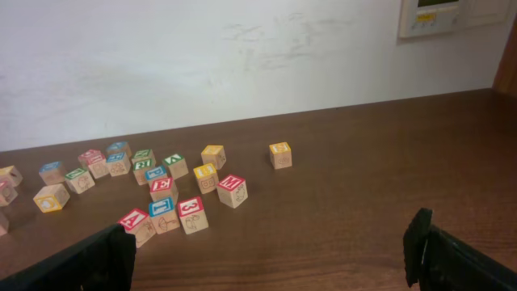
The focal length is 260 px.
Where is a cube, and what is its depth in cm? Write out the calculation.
Location: (164, 217)
Edge pixels: (158, 200), (168, 230)
Apparent size = √((168 − 158)² + (230 − 200)²) = 32 px
True size ≈ 4.1 cm
Depth = focal length × true size ÷ apparent size = 260 × 4.1 ÷ 32 = 33.3 cm
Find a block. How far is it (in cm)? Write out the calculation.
Location: (191, 210)
Edge pixels: (187, 200), (197, 230)
Apparent size = √((197 − 187)² + (230 − 200)²) = 32 px
True size ≈ 4.0 cm
Depth = focal length × true size ÷ apparent size = 260 × 4.0 ÷ 32 = 32.5 cm
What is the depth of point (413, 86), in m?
0.61
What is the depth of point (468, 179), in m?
0.36
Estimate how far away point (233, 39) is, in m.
0.54
